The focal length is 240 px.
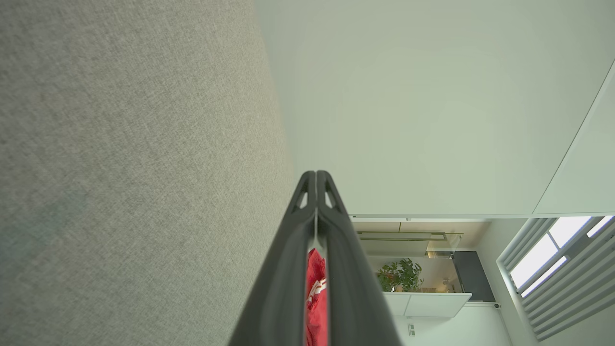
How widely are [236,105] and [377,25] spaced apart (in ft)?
1.278

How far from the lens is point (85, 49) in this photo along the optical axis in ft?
0.340

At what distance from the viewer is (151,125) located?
139 millimetres

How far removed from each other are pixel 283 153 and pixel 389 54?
335 millimetres

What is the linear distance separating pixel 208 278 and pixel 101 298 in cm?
8.4

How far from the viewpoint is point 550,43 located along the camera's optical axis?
47.1 cm

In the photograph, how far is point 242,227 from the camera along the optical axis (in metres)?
0.238

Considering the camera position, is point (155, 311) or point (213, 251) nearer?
point (155, 311)

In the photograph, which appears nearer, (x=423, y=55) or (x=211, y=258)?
(x=211, y=258)

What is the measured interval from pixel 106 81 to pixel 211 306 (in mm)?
184

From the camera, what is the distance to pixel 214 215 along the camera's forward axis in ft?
0.643

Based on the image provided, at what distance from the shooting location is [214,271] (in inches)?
7.79

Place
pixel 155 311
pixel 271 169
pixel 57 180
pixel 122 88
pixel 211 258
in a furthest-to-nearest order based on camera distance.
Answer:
1. pixel 271 169
2. pixel 211 258
3. pixel 155 311
4. pixel 122 88
5. pixel 57 180

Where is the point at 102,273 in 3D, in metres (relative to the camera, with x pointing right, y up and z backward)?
(-0.108, -0.056, -0.117)

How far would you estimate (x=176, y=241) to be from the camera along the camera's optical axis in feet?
0.527

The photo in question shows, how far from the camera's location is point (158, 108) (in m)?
0.143

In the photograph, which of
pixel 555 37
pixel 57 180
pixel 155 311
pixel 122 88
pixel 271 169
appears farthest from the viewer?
pixel 555 37

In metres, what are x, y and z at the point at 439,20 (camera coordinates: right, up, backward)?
(0.259, 0.286, -0.446)

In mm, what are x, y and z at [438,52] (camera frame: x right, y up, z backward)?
(275, 240, -483)

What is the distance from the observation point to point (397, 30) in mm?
464

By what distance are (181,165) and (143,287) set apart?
8.0 cm

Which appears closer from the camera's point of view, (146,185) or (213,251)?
(146,185)

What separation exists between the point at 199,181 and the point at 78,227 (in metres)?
0.079
